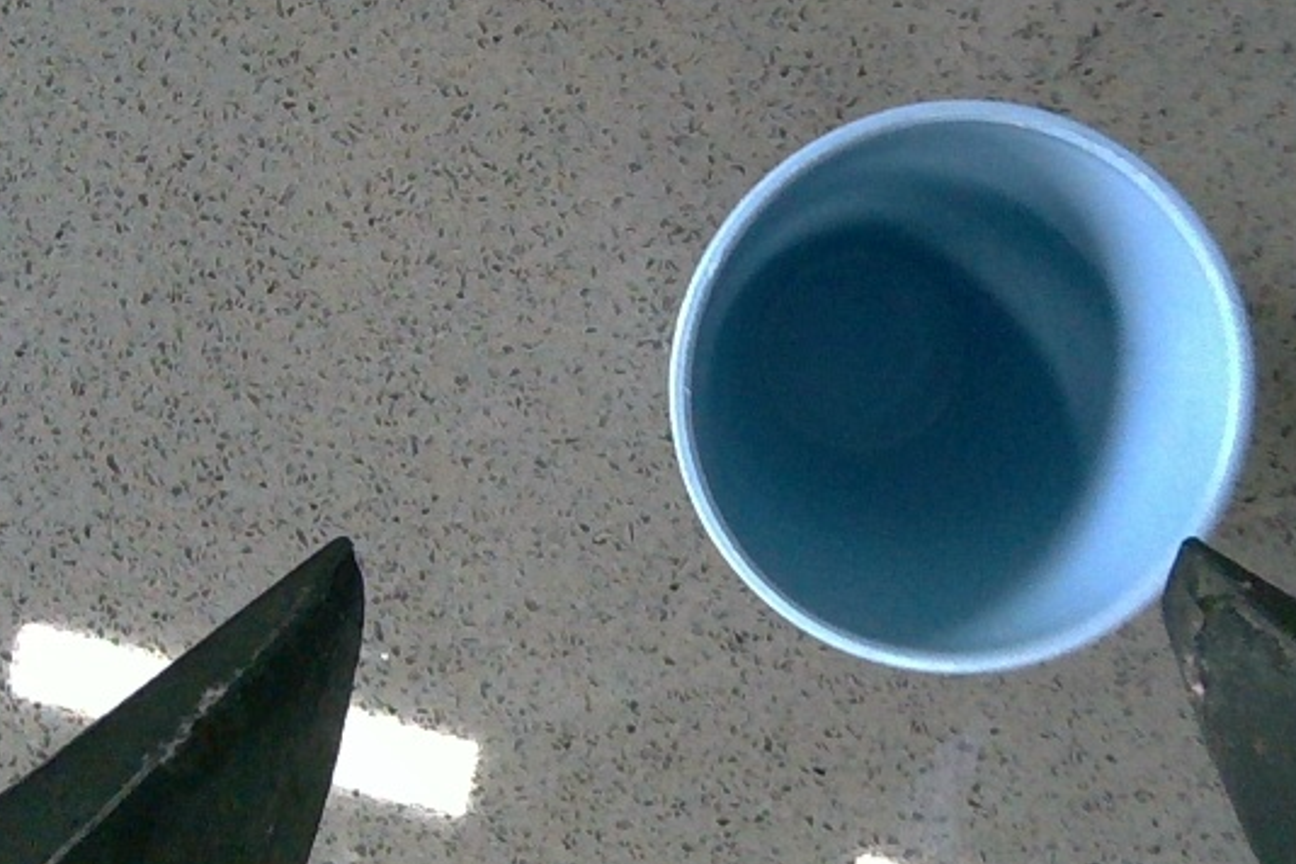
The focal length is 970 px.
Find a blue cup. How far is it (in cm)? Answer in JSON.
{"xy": [962, 370], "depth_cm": 22.8}
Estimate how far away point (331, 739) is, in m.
0.092
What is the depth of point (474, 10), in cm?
23.5
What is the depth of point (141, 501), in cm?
24.5
